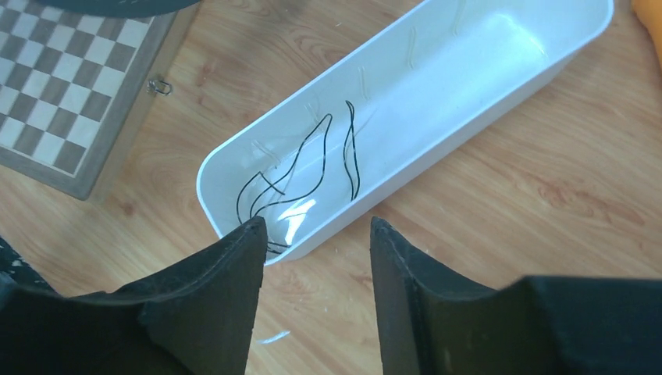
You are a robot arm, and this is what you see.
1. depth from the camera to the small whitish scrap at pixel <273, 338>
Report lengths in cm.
Its depth is about 31 centimeters.
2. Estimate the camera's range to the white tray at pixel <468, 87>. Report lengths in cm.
Close to 32 centimeters.
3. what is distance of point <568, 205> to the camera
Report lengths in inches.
Somewhere near 11 inches.
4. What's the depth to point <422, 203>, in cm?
I'd say 31 centimeters.
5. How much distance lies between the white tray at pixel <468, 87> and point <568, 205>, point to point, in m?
That's roughly 0.14 meters.
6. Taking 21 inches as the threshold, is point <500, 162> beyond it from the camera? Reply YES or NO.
NO
